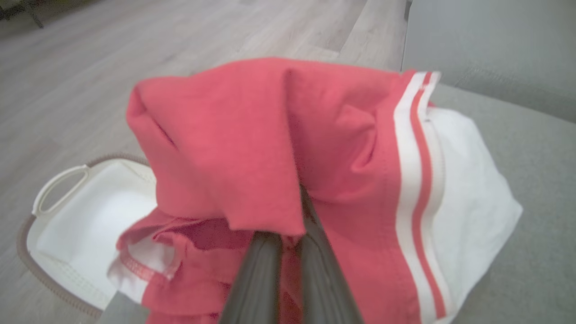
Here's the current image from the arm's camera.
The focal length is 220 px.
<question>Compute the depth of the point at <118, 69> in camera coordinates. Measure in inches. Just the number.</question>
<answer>35.8</answer>
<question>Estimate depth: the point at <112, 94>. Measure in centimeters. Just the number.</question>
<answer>82.0</answer>
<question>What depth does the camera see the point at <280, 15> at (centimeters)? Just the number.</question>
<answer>126.7</answer>
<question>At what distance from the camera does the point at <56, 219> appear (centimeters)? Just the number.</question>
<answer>37.4</answer>
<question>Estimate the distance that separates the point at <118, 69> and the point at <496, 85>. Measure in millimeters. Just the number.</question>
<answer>1250</answer>
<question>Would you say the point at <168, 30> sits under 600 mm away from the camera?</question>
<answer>no</answer>
